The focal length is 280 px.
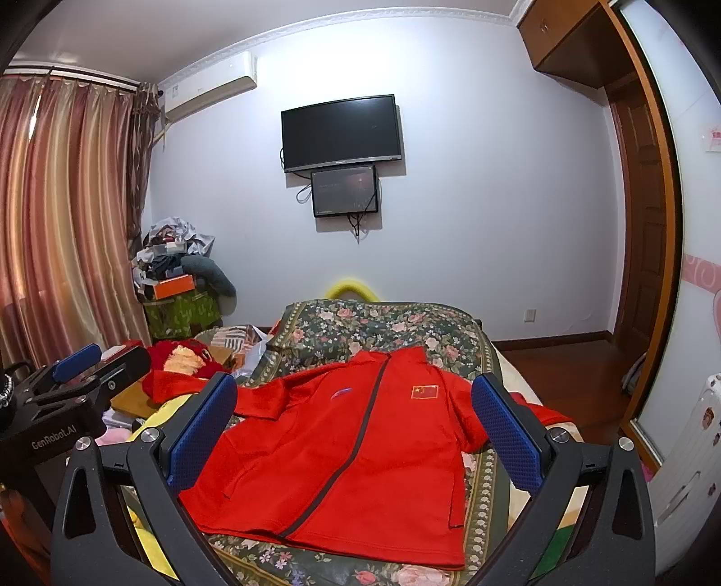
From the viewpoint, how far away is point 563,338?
1.58 metres

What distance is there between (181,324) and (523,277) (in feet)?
7.19

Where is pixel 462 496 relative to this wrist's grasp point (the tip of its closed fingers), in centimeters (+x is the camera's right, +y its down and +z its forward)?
(14.5, 22.8, 14.5)

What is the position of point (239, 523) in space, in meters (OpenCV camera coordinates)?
(-0.148, 0.294, 0.247)

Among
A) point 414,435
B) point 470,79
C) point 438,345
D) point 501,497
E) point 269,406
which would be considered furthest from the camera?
point 470,79

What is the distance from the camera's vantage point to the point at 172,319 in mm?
1464

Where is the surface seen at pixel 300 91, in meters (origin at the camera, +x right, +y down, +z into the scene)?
(-0.336, -1.332, 1.402)

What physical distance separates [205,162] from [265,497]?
80.48 inches

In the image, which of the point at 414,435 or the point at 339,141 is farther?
the point at 339,141

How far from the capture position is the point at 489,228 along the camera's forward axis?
4.936 feet

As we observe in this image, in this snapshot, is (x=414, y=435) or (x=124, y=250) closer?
(x=414, y=435)

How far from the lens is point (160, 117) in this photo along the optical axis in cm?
150.8

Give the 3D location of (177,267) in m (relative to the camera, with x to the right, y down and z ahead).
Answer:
(-1.052, -0.180, 1.423)

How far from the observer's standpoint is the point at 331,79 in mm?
1356

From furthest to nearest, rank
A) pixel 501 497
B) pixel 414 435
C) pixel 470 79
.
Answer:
pixel 470 79 → pixel 414 435 → pixel 501 497

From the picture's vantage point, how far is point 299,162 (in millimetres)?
1488

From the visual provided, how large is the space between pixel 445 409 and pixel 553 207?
1657mm

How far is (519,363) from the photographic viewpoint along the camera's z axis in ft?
4.89

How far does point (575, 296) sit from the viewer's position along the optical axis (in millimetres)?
1511

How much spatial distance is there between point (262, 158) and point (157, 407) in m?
1.55

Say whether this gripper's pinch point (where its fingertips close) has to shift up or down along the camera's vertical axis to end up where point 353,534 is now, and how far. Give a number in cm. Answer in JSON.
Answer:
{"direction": "down", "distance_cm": 23.3}

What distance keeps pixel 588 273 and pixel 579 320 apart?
0.36 meters

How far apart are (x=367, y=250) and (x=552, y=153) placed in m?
1.45

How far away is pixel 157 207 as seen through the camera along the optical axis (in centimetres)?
175.9

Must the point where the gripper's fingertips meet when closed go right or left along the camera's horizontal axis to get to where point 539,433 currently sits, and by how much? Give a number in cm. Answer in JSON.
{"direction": "right", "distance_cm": 6.0}

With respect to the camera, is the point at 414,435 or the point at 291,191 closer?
the point at 414,435

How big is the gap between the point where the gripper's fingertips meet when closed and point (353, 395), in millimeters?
491
